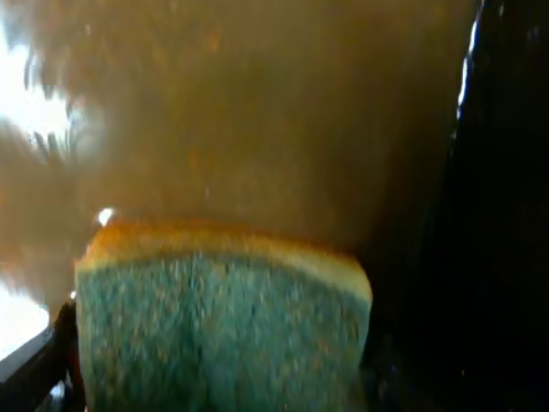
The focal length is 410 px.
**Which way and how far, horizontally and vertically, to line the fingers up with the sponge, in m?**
right by 0.001 meters / up by 0.012 meters

